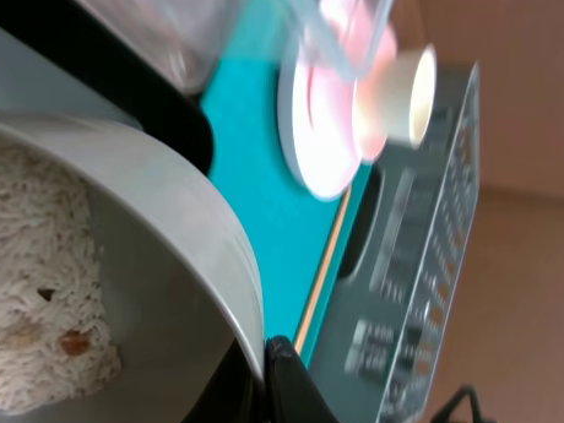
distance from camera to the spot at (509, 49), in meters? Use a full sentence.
From the lens, the spot at (509, 49) is about 0.637 meters away.
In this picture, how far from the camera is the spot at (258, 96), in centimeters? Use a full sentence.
The camera is separated from the spot at (258, 96) by 29.2 centimeters.
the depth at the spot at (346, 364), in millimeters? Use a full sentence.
In camera coordinates, the spot at (346, 364) has a depth of 455 millimeters.
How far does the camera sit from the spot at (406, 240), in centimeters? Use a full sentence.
The spot at (406, 240) lies at roughly 47.8 centimeters from the camera.
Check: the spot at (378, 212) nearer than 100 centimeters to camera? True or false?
True
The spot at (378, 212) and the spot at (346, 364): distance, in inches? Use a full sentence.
The distance from the spot at (378, 212) to the spot at (346, 364) is 7.2 inches.
